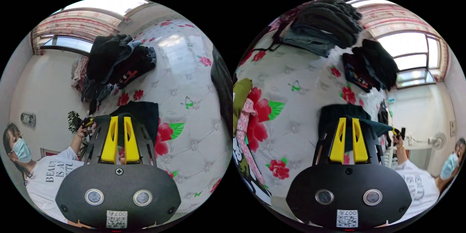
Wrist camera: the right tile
Query: What distance separates the spot at 397,110 from the camera? Spell it out.
Result: two hundred four centimetres
Query: Can you tell if the spot at 324,89 is closer to the camera than the spot at 399,121?
Result: yes
Query: The spot at 317,123 or the spot at 306,116: which one is farther away from the camera?
Result: the spot at 317,123
Query: What distance separates the spot at 303,113 from the camera? Spell it out.
Result: twenty-four centimetres
Query: What is the distance between the spot at 397,110 and the spot at 303,113, measured point to point? Spell it out.
Result: two hundred fifty-seven centimetres
